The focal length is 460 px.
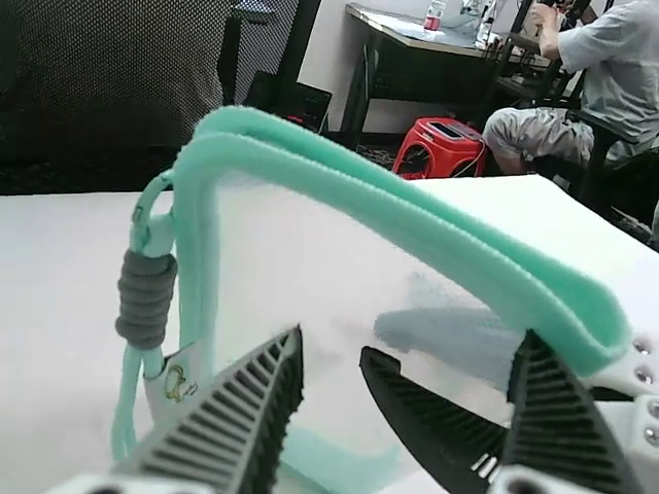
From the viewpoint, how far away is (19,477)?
0.797 ft

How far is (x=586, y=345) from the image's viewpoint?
0.108 m

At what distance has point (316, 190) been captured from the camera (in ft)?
0.407

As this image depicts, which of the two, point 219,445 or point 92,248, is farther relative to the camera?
point 92,248

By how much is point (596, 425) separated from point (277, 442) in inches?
2.47

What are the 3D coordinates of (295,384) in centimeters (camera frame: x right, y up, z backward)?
(-0.9, -3.4, -11.7)

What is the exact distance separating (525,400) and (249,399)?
2.21 inches

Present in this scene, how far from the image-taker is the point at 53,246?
391 mm

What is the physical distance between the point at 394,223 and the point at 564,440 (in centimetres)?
6.1

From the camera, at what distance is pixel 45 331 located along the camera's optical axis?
1.051 feet

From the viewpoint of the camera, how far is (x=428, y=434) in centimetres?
13.3

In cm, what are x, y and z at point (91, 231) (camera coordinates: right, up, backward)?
(-21.1, 1.7, -41.3)

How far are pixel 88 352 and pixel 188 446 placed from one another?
266 mm

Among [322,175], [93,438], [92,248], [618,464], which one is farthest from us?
[92,248]

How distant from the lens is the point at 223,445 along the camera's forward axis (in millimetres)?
86

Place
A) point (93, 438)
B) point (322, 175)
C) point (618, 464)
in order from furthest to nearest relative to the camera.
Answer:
1. point (93, 438)
2. point (322, 175)
3. point (618, 464)

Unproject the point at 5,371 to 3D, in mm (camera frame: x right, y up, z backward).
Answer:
(-204, -76, -293)

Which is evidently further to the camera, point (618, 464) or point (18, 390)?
point (18, 390)

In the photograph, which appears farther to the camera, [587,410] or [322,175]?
[322,175]

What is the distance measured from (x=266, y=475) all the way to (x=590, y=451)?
6.0 cm

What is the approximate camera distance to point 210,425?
90 mm

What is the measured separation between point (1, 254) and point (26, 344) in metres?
0.108

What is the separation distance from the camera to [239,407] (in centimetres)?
9.5
